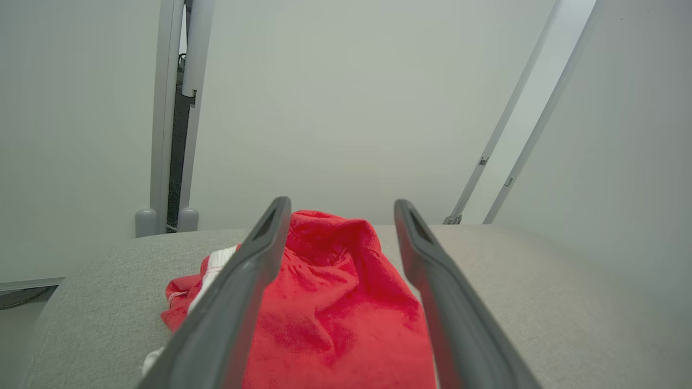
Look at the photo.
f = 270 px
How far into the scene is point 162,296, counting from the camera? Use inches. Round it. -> Roughly 10 inches
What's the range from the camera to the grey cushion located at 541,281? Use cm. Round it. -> Roughly 49 centimeters
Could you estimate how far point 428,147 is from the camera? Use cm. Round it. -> Roughly 94 centimeters
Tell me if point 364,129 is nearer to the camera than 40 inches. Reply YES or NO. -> YES
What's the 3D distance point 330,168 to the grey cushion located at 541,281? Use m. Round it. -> Roughly 0.55 meters
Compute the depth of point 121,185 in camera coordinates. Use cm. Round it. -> Roughly 51 centimeters
